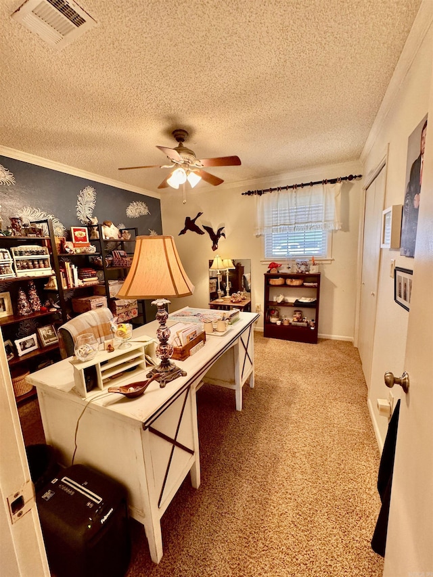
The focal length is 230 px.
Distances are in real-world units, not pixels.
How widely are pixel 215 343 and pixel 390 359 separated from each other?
1.11 m

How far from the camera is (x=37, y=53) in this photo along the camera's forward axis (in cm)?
128

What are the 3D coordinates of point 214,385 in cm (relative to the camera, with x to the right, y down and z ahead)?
(-2, 95, 229)

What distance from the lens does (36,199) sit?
8.68 feet

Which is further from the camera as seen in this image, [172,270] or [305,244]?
[305,244]

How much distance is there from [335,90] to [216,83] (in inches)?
33.3

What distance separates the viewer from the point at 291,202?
11.3 feet

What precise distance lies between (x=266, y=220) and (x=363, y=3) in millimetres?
2587

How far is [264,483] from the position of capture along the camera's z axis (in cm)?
142

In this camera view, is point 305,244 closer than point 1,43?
No

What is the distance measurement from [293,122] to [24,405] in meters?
3.65

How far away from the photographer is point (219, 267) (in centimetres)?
386

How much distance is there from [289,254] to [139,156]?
2450 millimetres

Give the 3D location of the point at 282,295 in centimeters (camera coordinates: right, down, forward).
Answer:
(104, 12, 368)

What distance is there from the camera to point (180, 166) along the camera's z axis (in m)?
2.25

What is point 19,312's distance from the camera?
2.44 m

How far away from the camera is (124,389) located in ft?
3.47

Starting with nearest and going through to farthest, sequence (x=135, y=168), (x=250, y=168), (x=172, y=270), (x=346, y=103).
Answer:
(x=172, y=270), (x=346, y=103), (x=135, y=168), (x=250, y=168)

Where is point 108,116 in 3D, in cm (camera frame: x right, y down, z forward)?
(-88, -140, 191)

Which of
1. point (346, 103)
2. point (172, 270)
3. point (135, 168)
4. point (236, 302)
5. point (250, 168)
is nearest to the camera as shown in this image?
point (172, 270)

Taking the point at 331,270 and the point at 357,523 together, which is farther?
the point at 331,270

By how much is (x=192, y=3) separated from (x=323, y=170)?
2721mm

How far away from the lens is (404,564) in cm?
64
